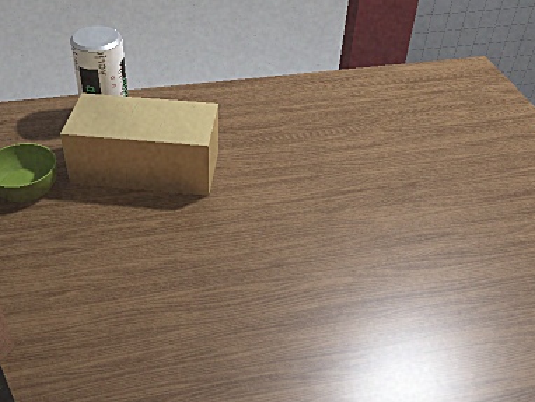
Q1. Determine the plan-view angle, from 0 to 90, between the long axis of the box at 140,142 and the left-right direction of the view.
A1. Around 4°

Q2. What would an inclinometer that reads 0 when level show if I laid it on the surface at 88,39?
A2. Around 1°

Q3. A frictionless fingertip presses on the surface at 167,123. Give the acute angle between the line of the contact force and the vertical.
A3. Around 0°

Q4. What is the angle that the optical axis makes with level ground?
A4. Around 41°

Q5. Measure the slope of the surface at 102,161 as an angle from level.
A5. Around 90°

